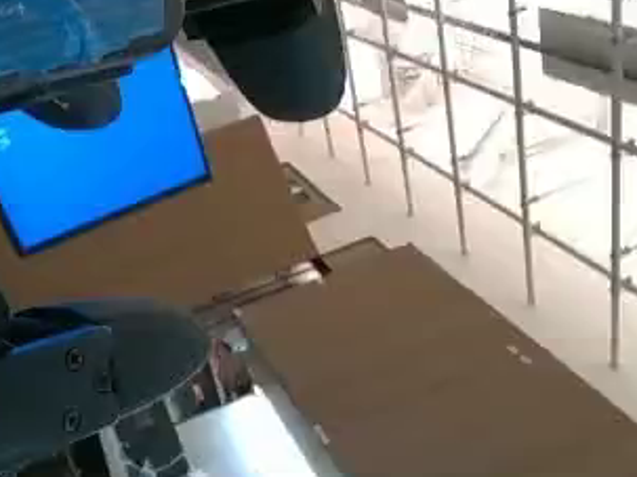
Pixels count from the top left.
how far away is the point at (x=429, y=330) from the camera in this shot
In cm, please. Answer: about 328.0 centimeters
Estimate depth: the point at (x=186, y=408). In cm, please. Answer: about 330.9 centimeters
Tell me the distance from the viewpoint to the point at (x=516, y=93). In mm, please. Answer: about 3997 millimeters
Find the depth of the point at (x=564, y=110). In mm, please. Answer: about 3771 millimeters
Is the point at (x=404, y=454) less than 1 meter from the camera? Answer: no
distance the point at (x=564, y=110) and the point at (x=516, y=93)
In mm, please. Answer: about 295 millimeters
